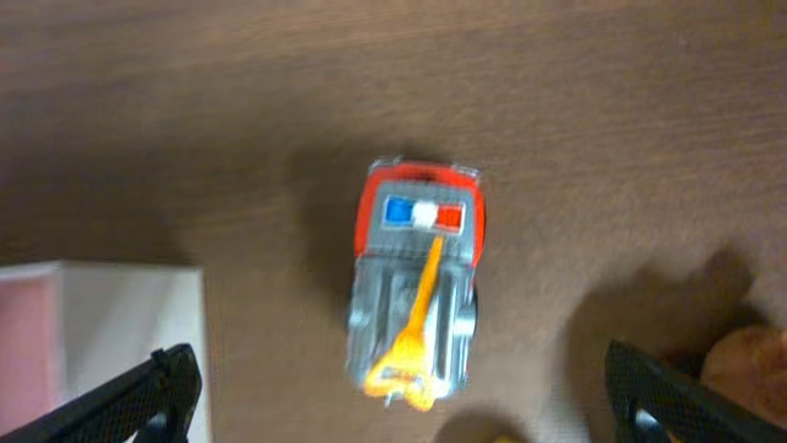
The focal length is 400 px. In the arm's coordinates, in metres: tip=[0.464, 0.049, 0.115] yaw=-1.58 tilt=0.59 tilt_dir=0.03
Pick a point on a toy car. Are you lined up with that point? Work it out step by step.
Toy car: at (422, 197)
Where the gripper would land: (393, 339)
Error right in the image ≈ 0.011 m
Error up in the image ≈ 0.052 m
Image right, in the arm's axes = (cos(yaw), sin(yaw)) = (cos(-1.58), sin(-1.58)) = (-0.009, -1.000)
Image up, in the arm's axes = (-sin(yaw), cos(yaw)) = (1.000, -0.009)
Move = error right · image right + error up · image up = 0.011 · (-0.009, -1.000) + 0.052 · (1.000, -0.009) = (0.052, -0.011) m
Goal = tip + move = (0.464, 0.049) + (0.052, -0.011) = (0.516, 0.038) m
Distance to move = √(0.052² + (-0.011)²) = 0.053 m
Lined up (within 0.02 m)? 0.053 ≥ 0.02, so no
